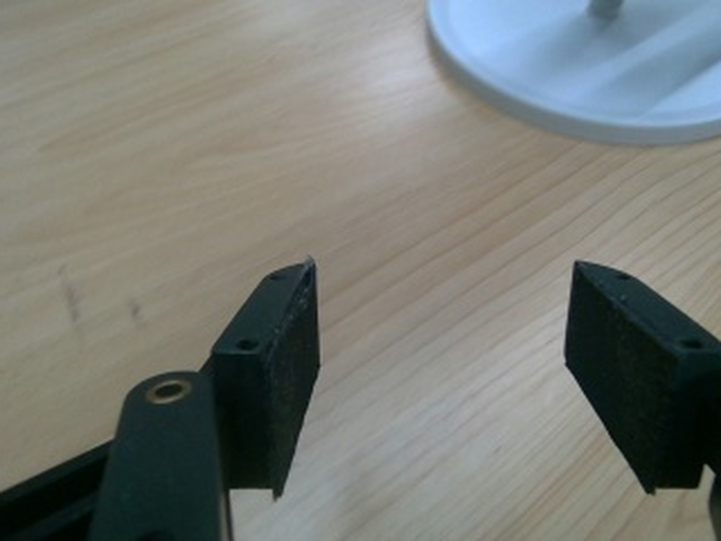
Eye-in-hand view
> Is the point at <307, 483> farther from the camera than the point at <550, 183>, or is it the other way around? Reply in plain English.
In this photo, of the point at <307, 483> and the point at <550, 183>, the more distant one is the point at <550, 183>.
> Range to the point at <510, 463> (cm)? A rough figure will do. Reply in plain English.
The point at <510, 463> has a depth from the camera of 16 cm.
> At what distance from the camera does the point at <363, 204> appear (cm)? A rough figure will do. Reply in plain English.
Seen from the camera, the point at <363, 204> lies at a depth of 22 cm.
